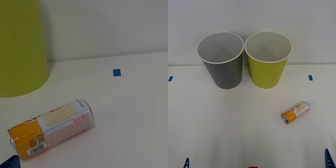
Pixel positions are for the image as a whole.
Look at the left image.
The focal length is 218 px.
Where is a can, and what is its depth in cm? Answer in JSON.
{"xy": [52, 128], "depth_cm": 33.4}
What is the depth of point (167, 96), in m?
0.450
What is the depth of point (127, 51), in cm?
63.8
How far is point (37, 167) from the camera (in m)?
0.326
